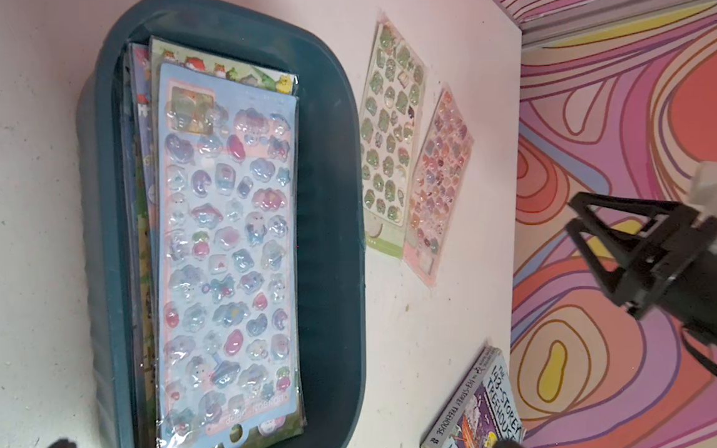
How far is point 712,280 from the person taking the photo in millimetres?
407

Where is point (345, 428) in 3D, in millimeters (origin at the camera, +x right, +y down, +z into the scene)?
(-11, 124, 272)

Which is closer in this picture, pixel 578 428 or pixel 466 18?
pixel 466 18

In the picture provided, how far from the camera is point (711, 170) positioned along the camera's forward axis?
464 mm

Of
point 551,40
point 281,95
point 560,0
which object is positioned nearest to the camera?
point 281,95

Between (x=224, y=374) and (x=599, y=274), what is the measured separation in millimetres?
398

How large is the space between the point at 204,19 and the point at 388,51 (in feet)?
0.82

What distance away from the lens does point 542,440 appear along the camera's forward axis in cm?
73.3

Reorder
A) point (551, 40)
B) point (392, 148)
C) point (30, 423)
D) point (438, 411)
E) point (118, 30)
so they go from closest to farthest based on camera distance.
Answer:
point (118, 30)
point (30, 423)
point (392, 148)
point (438, 411)
point (551, 40)

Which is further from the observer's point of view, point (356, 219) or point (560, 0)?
point (560, 0)

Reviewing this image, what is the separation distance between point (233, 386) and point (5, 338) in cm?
11.7

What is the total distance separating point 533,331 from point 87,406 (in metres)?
0.70

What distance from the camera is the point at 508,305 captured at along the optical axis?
0.69 m

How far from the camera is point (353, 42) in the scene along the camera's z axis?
372 mm

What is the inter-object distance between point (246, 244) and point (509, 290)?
0.54 m

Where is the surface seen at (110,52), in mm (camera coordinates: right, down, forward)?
(-97, -63, 150)

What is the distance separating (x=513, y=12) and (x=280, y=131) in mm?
607

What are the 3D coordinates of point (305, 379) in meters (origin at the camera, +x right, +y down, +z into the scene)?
(-0.040, 0.104, 0.295)

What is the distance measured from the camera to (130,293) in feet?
0.62

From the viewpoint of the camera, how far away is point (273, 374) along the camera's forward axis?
0.26 m

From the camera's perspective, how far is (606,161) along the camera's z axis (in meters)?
0.71

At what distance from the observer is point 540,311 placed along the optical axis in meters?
0.74

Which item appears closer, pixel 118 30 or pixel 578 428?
pixel 118 30
